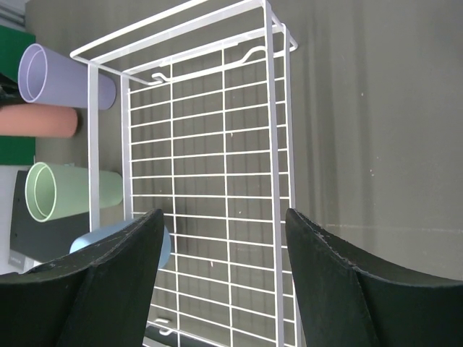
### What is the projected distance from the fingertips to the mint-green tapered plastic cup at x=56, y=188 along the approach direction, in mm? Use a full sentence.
The fingertips would come level with the mint-green tapered plastic cup at x=56, y=188 after a forward move of 157mm.

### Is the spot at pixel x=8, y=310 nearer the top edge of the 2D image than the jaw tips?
No.

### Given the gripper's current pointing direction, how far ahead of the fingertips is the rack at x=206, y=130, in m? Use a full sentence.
For the fingertips to be even with the rack at x=206, y=130, the arm must advance 0.235m.

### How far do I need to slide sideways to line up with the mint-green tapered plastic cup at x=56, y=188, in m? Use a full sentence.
For the fingers to line up with the mint-green tapered plastic cup at x=56, y=188, the hand should shift 0.237m to the left.

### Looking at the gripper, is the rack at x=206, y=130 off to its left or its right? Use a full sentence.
From the hand's current position, the rack at x=206, y=130 is to the left.

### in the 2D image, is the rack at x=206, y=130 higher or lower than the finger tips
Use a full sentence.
In the 2D image, the rack at x=206, y=130 appears higher than the finger tips.

